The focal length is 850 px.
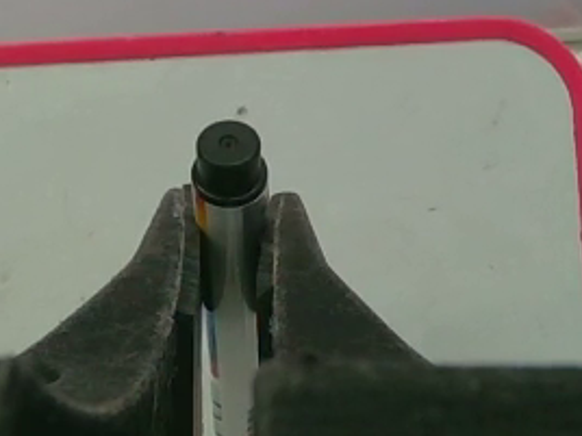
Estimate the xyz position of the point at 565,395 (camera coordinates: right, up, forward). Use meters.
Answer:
(0.012, -0.008, 0.038)

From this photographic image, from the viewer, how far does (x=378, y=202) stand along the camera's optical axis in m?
0.210

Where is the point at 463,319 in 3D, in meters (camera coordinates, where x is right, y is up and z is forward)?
(0.042, -0.024, 0.212)

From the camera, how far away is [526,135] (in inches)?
8.25

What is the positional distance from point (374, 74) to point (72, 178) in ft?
0.259

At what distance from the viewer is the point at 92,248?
0.689 feet

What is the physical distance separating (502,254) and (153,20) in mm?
459

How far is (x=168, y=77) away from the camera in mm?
210

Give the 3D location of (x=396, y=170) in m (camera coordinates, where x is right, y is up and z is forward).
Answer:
(0.026, 0.012, 0.210)

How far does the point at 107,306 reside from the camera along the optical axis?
0.097 meters

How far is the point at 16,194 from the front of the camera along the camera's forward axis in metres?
0.210

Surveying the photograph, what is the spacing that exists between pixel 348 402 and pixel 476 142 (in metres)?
0.179

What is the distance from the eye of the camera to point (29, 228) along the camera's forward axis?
0.689ft

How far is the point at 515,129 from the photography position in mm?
210

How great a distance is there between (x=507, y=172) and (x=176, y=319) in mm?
132

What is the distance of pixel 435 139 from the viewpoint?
0.688 feet
